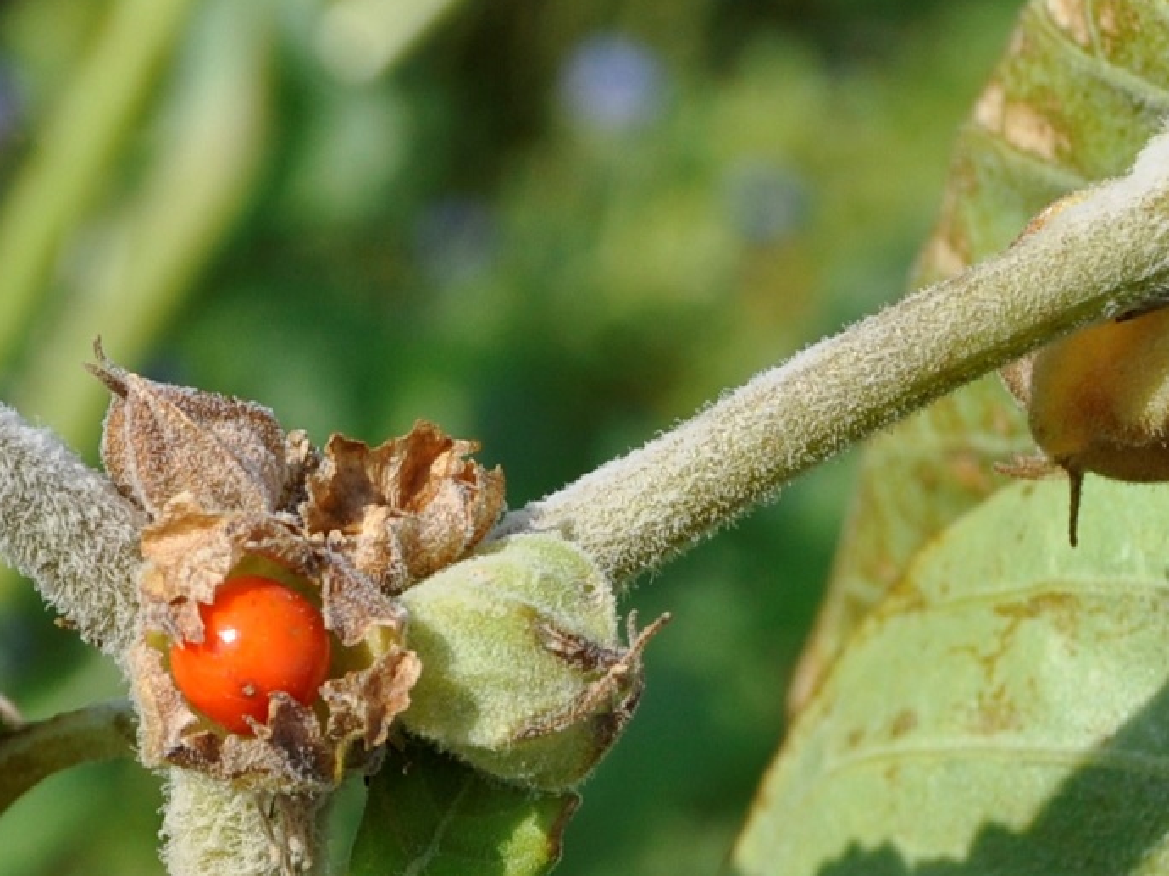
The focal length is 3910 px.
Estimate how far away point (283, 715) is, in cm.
13.5
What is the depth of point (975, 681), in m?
0.180
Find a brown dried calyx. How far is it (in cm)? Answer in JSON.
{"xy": [295, 543], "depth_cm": 13.7}
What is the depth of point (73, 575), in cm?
14.0
